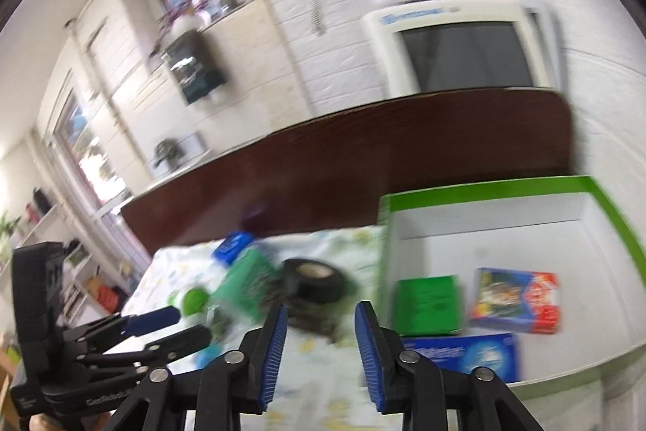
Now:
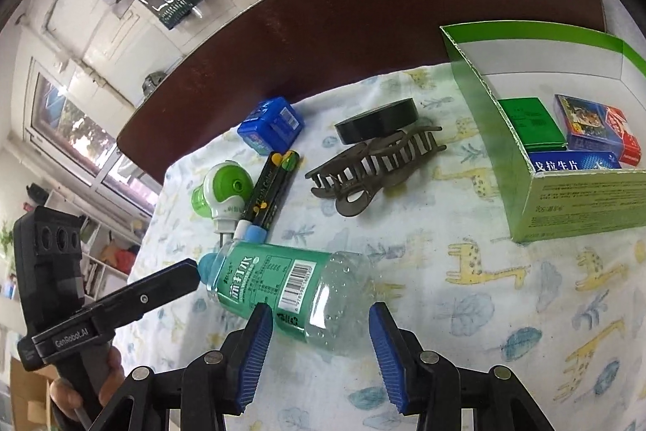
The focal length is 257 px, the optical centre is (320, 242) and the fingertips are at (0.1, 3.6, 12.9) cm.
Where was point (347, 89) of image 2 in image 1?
[302, 237]
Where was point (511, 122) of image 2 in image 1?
[404, 312]
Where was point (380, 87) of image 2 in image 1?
[329, 242]
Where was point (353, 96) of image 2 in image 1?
[306, 245]
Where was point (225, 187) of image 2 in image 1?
[192, 305]
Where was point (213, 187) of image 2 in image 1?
[183, 301]
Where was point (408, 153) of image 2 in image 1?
[320, 322]
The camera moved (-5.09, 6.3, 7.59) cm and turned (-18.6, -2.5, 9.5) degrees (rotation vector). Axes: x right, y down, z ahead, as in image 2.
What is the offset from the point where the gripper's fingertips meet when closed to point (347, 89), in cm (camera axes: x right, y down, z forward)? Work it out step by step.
In image 1: (302, 237)
Lens distortion: too large to triangulate
Estimated depth ≈ 26.0 cm
Right of the camera ≈ 3.1 cm
Down from the camera ≈ -17.8 cm
From the fingertips = (right, down, depth) - fingertips = (3.1, -17.8, 26.0) - (0.1, 3.6, 12.9) = (3.0, -21.4, 13.1) cm
Between the fingers? no
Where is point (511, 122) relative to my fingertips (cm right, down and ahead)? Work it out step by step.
In image 1: (404, 312)
Lens distortion: too large to triangulate
Estimated depth ≈ 13.9 cm
Right of the camera ≈ 14.5 cm
Down from the camera ≈ -9.1 cm
From the fingertips = (right, down, depth) - fingertips = (14.5, -9.1, 13.9) - (0.1, 3.6, 12.9) = (14.4, -12.7, 1.0) cm
Between the fingers? no
